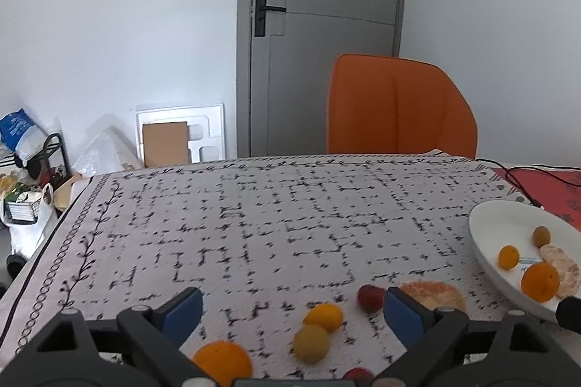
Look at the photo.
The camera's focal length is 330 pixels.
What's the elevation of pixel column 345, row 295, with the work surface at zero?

0.00m.

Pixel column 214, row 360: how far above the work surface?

0.03m.

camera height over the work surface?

0.21m.

